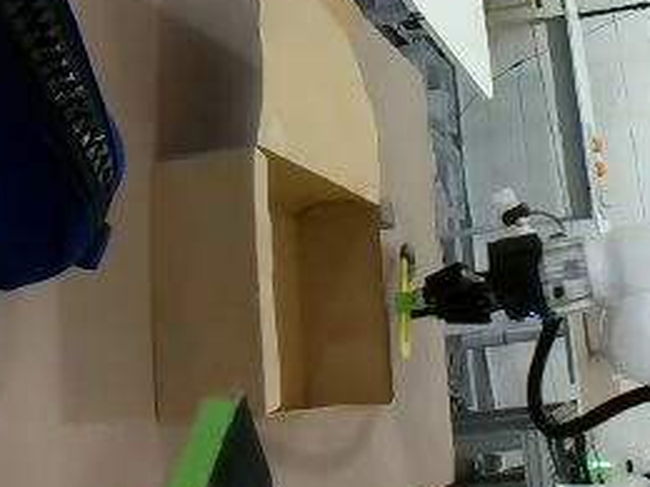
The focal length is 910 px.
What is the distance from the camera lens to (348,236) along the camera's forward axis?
2.705ft

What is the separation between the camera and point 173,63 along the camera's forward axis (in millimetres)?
672

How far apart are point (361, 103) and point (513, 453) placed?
96.19 inches

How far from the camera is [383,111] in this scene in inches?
43.84

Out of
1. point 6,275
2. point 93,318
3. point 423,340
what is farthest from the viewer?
point 423,340

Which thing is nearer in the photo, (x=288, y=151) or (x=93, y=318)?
(x=93, y=318)

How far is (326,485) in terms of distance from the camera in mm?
843

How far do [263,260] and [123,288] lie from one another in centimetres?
9.5

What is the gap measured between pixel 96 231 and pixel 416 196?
817 mm

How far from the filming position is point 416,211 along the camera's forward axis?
3.955ft

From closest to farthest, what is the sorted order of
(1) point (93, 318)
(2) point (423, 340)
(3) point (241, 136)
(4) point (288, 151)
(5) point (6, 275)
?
(5) point (6, 275), (1) point (93, 318), (4) point (288, 151), (3) point (241, 136), (2) point (423, 340)

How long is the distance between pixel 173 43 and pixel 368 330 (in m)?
0.304

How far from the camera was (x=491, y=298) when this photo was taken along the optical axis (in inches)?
39.75

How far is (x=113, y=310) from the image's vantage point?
0.579 meters

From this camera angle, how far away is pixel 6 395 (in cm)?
47.4

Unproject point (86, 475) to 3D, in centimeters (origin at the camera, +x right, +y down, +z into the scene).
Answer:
(-14.7, 14.1, 52.8)

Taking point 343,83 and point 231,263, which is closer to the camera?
point 231,263

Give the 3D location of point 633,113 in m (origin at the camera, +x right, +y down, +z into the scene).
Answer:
(1.546, -0.644, 4.330)

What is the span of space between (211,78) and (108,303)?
232mm

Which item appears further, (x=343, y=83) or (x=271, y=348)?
(x=343, y=83)

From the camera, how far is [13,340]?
48.6 centimetres

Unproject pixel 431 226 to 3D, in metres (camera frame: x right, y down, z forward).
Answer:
(0.149, -0.024, 1.271)

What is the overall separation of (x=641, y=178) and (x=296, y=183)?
3.895 metres
